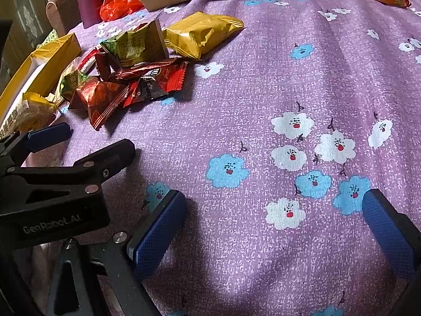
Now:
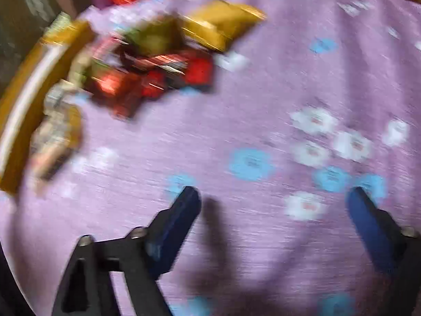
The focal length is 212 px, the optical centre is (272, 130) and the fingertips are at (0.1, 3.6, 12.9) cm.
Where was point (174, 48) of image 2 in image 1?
[155, 60]
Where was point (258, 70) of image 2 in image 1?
[237, 77]
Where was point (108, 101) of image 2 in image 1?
[90, 112]
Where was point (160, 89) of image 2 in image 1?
[140, 99]
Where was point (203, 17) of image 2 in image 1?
[182, 27]
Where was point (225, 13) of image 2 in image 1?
[204, 24]
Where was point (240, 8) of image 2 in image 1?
[220, 19]
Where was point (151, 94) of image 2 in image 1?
[131, 104]
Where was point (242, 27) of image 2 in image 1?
[221, 37]
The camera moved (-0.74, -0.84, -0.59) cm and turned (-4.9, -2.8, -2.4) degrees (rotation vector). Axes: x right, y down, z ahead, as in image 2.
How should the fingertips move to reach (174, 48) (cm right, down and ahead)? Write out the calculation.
Same point in image 1: (155, 60)
Lens distortion: too large to triangulate
Estimated depth ≈ 17.0 cm
Right of the camera ≈ -9.1 cm
Down from the camera ≈ -7.6 cm
Offset = (right, down, depth) − fingertips = (-9.1, -7.6, 17.0) − (0.1, 3.6, 12.9) = (-9.2, -11.2, 4.1) cm
If I closed now, would that point be between the fingertips? no
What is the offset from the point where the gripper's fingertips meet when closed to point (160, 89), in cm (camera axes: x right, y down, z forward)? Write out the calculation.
Same point in image 1: (140, 99)
Lens distortion: noticeable, but triangulation still works here
With the camera's turn undone = (140, 99) rotated by (4.9, 2.8, 2.4) degrees = (154, 76)
Shift in y = 76 − 89 = -13 px
Pixels from centre = 76 − 130 = -54 px
Depth = (focal length × move down − pixels from centre × move ahead) / shift = (212 × (-0.84) − (-54) × (-0.59)) / (-13) = (-178.08 − 31.86) / (-13) = -209.94 / (-13) = 16.1 cm
Right of the camera ≈ -9.6 cm
Down from the camera ≈ -3.6 cm
Offset = (right, down, depth) − fingertips = (-9.6, -3.6, 16.1) − (0.1, 3.6, 12.9) = (-9.7, -7.2, 3.2) cm
If I closed now, would that point be between the fingertips? no
